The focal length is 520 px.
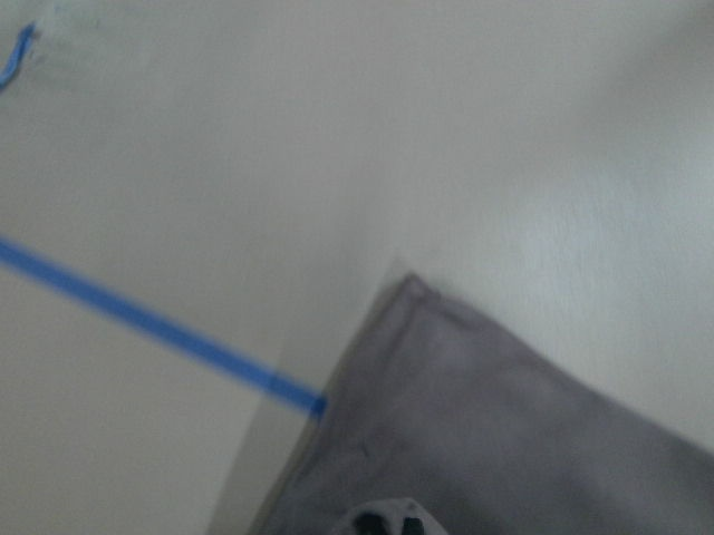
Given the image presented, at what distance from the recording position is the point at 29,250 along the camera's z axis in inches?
9.14

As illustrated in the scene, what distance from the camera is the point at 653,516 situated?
246mm

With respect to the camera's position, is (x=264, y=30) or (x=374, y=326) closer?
(x=374, y=326)

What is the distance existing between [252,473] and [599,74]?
28.6 centimetres

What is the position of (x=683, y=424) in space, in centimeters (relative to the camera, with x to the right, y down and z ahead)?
(16.4, 7.7, 26.0)

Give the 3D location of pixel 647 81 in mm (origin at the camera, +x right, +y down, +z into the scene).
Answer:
(172, -112, 307)

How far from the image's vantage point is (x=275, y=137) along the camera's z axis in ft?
0.861

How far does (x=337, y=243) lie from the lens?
0.255 m

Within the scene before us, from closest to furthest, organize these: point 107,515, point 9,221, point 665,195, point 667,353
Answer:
1. point 107,515
2. point 9,221
3. point 667,353
4. point 665,195

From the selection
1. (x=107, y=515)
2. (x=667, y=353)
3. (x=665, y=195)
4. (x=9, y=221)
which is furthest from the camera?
(x=665, y=195)

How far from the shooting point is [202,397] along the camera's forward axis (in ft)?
0.751

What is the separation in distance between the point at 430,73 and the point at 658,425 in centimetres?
21.7

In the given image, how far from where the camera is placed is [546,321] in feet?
0.854

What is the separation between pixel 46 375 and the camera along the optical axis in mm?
222

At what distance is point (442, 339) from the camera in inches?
9.85

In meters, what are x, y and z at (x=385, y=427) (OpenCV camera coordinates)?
(0.013, 0.071, 0.236)

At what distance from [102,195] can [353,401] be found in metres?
0.151

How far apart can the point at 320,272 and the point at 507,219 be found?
0.335ft

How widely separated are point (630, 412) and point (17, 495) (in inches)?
10.95

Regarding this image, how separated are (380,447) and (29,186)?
20.0cm

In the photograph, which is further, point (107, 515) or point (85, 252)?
point (85, 252)

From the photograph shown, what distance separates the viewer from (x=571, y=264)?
27.0cm

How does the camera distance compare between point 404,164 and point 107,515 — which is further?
point 404,164
